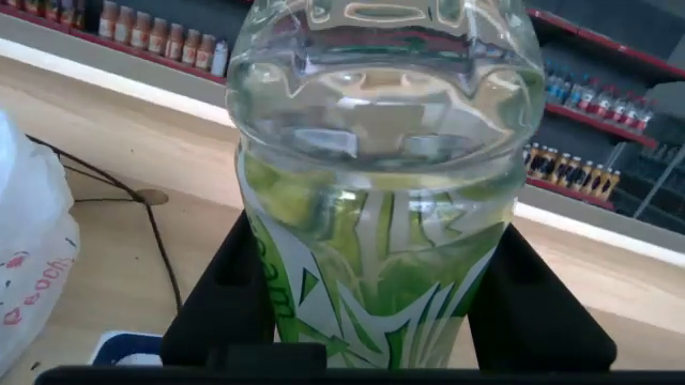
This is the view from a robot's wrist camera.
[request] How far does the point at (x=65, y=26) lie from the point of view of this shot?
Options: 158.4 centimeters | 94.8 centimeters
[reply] 158.4 centimeters
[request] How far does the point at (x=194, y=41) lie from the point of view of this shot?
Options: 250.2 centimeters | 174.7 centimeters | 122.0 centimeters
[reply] 174.7 centimeters
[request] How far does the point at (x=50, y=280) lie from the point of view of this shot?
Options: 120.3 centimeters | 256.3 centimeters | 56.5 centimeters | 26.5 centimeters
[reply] 26.5 centimeters
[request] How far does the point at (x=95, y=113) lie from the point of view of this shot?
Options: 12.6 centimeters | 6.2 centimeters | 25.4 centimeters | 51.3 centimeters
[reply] 51.3 centimeters
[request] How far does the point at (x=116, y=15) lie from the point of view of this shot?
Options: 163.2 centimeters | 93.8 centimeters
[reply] 163.2 centimeters
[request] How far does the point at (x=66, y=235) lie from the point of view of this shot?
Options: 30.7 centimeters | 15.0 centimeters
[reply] 30.7 centimeters
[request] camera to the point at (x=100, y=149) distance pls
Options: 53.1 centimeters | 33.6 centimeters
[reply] 53.1 centimeters
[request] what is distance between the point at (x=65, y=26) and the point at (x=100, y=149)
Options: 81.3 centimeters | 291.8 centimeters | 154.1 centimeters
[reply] 154.1 centimeters
